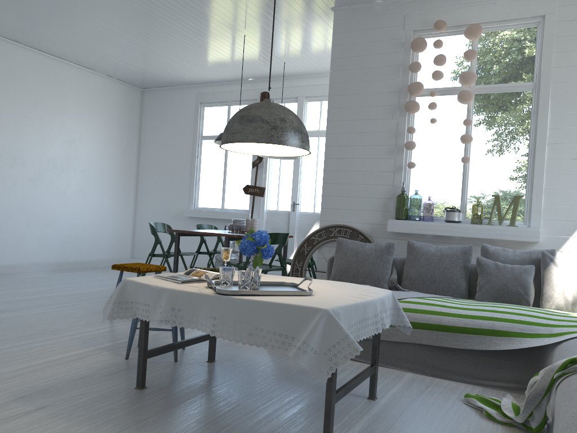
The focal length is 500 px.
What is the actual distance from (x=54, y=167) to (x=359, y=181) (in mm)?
5714

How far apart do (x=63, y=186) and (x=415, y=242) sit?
6.57 meters

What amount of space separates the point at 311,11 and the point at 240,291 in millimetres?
4446

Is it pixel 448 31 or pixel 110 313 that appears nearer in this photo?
pixel 110 313

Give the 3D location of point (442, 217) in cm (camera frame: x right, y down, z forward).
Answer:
(165, -9, 536)

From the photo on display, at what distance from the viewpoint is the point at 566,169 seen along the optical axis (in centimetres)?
478

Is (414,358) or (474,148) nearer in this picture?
(414,358)

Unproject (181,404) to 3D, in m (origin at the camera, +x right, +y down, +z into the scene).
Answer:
(-0.64, 1.07, 2.99)

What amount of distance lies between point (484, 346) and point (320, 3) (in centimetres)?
419

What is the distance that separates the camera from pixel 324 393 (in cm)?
334

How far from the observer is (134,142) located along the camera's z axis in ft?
33.8

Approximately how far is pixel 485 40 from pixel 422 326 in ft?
10.4

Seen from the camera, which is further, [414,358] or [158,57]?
[158,57]

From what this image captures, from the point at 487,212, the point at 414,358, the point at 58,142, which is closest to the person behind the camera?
the point at 414,358

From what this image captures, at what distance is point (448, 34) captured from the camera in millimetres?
5360

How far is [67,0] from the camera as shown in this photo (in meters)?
6.17

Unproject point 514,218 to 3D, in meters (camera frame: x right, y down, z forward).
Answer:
(2.21, -0.07, 4.88)

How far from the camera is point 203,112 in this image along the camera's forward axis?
9743mm

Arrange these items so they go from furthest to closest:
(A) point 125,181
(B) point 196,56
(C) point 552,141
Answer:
(A) point 125,181 > (B) point 196,56 > (C) point 552,141

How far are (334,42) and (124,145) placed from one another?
569cm

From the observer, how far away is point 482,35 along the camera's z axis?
522 centimetres

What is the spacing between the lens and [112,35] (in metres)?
7.32

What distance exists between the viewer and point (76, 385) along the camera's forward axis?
3182mm
